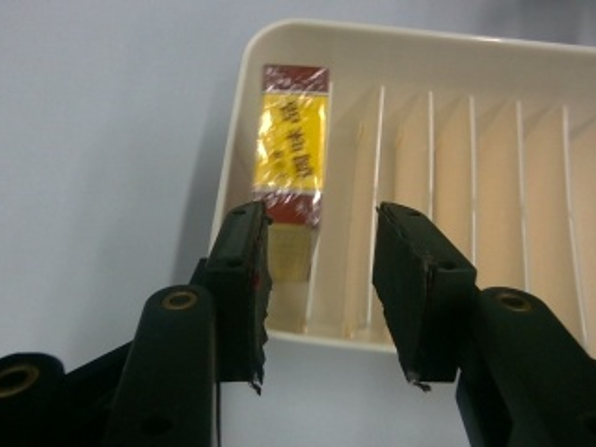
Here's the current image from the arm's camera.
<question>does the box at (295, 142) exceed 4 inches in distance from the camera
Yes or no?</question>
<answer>Yes</answer>
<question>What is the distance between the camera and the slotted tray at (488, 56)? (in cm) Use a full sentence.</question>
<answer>The range from the camera to the slotted tray at (488, 56) is 19.3 centimetres.</answer>
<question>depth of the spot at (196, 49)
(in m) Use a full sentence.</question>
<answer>Along the camera's viewing axis, the spot at (196, 49) is 0.294 metres out.</answer>
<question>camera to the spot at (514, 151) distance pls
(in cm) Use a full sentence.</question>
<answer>From the lens, the spot at (514, 151) is about 20.8 centimetres away.</answer>
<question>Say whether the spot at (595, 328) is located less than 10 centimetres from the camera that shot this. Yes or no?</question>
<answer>No</answer>
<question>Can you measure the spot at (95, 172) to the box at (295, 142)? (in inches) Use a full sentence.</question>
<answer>Taking depth into account, the spot at (95, 172) and the box at (295, 142) are 7.2 inches apart.</answer>
